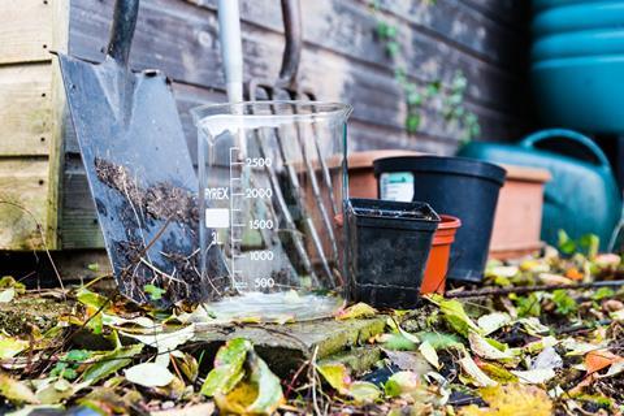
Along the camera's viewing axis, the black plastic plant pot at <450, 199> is 1.3 metres out.
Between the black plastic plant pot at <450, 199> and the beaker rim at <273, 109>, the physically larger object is the beaker rim.
